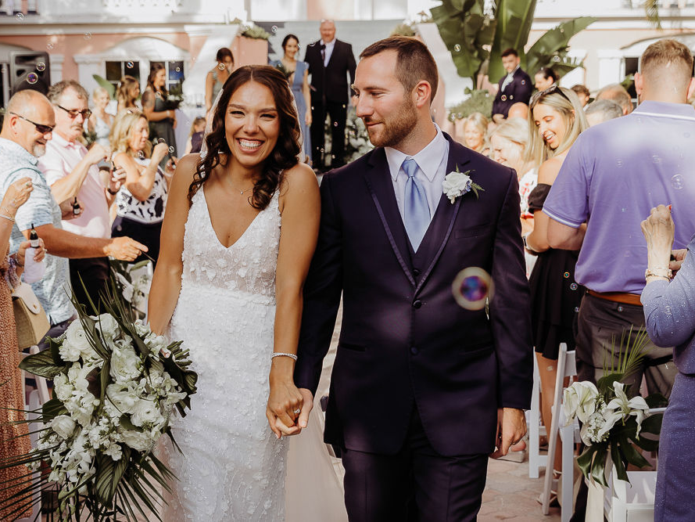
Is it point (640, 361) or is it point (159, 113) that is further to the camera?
point (159, 113)

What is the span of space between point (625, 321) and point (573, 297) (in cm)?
107

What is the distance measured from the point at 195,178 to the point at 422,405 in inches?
51.2

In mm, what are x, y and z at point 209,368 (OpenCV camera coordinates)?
(-550, 428, 3045)

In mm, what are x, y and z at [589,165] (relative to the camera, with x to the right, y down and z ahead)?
(1212, -479, 3851)

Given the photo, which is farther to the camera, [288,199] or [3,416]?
[3,416]

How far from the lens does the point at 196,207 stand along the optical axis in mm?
3115

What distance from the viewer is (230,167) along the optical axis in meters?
3.15

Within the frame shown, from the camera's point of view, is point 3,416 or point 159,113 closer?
point 3,416

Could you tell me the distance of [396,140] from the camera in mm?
2764

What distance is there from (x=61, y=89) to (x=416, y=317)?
4.45 meters

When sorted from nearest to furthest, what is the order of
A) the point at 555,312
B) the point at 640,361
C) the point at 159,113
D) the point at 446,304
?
1. the point at 446,304
2. the point at 640,361
3. the point at 555,312
4. the point at 159,113

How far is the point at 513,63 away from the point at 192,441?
1120 centimetres

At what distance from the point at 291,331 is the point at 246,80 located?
99 centimetres

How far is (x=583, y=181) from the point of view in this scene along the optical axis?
387cm

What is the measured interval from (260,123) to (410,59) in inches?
24.5

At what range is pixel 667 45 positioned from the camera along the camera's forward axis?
381 centimetres

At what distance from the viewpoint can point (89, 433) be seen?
7.69 feet

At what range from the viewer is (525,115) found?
1000cm

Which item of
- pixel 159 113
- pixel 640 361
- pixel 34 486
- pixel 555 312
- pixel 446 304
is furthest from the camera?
pixel 159 113

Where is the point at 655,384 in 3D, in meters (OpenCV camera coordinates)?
(1.48, 0.59, 3.68)

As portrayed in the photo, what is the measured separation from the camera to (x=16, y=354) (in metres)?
4.11

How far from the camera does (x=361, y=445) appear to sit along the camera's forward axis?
2774 mm
